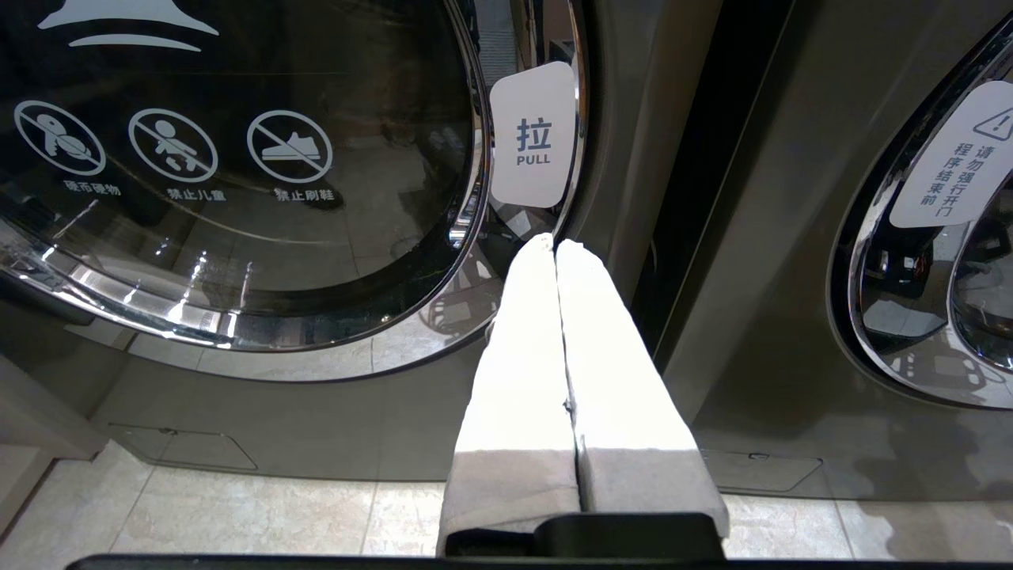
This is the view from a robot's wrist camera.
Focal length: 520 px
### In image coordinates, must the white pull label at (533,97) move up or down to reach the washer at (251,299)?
Down

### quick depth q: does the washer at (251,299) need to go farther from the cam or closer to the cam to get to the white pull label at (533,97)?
Closer

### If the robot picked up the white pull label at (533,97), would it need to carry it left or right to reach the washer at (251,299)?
Left

